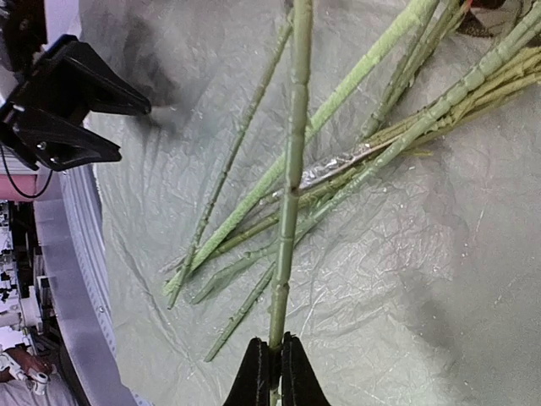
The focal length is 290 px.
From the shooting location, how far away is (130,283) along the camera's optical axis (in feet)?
0.887

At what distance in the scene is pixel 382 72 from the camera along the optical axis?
12.8cm

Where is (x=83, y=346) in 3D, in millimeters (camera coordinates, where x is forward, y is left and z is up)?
(451, 386, -295)

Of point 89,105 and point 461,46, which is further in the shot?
point 89,105

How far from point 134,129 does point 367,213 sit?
0.209m

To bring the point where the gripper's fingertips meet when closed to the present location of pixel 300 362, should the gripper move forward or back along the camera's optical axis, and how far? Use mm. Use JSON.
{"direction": "back", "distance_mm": 20}

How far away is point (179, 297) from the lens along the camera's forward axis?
9.00 inches

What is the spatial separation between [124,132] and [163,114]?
64mm

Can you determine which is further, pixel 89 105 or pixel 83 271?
pixel 83 271

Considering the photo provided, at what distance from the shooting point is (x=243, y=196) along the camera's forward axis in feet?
0.587

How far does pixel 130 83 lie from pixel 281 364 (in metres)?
0.244

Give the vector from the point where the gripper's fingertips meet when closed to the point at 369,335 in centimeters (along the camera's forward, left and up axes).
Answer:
(3.1, -4.6, -1.2)

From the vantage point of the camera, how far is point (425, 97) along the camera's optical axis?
0.376 ft

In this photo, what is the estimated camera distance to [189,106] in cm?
19.6

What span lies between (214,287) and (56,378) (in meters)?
1.061

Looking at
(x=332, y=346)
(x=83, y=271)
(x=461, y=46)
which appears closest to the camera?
(x=461, y=46)

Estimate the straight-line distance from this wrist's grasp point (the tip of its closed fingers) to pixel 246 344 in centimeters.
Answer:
10.4

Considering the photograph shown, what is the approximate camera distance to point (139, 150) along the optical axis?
0.775 ft

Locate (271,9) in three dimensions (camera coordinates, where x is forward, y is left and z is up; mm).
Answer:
(158, 0, 124)

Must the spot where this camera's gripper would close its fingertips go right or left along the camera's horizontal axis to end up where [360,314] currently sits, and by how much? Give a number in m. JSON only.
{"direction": "right", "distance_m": 0.042}

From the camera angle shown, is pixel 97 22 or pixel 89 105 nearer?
pixel 89 105

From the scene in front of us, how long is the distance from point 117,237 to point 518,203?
337 mm

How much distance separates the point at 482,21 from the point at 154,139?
23.2cm

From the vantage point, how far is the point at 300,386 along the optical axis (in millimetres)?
63

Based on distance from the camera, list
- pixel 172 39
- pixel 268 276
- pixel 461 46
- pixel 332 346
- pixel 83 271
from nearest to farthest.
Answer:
pixel 461 46
pixel 332 346
pixel 268 276
pixel 172 39
pixel 83 271

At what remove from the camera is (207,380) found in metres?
0.212

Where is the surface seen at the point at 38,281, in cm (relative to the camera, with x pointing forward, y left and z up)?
(69.1, 75.1, -25.5)
